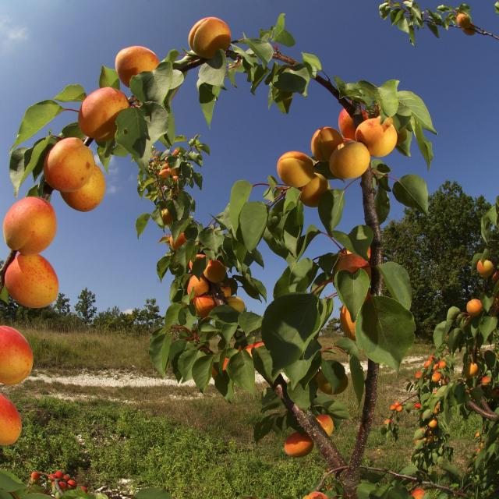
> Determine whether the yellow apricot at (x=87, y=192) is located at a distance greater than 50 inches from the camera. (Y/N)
N
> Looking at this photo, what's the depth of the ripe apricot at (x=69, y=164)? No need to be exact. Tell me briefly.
22 inches.
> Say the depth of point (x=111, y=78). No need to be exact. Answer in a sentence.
That's 25 inches.
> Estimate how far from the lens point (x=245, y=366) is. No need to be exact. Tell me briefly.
37 inches, roughly.
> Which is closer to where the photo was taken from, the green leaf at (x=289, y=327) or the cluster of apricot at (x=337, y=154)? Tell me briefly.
Going with the green leaf.
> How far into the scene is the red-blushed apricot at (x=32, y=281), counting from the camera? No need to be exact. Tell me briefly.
Estimated at 22 inches.
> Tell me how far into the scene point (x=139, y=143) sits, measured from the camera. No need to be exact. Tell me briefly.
Estimated at 22 inches.
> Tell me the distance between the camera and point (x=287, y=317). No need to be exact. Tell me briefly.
Depth: 24 inches.
